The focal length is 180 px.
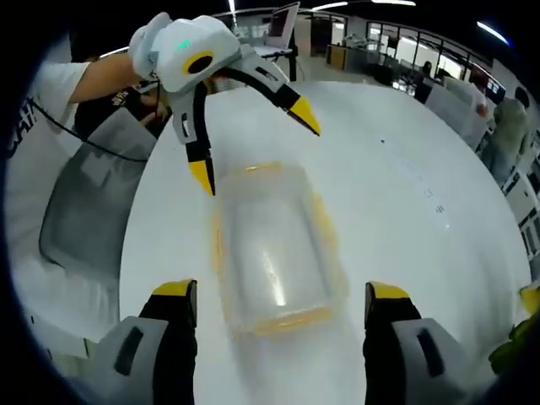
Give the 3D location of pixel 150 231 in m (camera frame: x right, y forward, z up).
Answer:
(-0.215, 0.249, -0.044)

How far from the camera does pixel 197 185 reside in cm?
30.1

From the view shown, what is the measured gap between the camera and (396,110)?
49.2 cm

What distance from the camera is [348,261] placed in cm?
21.0

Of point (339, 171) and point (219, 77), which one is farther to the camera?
point (339, 171)

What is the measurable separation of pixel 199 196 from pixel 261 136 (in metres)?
0.190

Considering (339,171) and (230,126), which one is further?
(230,126)

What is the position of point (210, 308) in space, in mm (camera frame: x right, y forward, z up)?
(-81, 184, -126)

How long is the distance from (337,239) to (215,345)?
0.210 metres

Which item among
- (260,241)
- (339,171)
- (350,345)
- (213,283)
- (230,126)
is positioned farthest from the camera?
(230,126)

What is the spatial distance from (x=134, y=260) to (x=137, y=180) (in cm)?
22.8

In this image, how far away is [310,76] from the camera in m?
2.927

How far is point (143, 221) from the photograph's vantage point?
0.262 meters

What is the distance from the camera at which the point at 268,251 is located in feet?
0.742

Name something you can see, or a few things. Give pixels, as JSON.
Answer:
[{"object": "grey chair", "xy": [84, 211]}]

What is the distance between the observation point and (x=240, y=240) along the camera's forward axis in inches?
9.29

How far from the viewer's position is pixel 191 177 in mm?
314

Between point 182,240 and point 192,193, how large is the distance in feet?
0.292
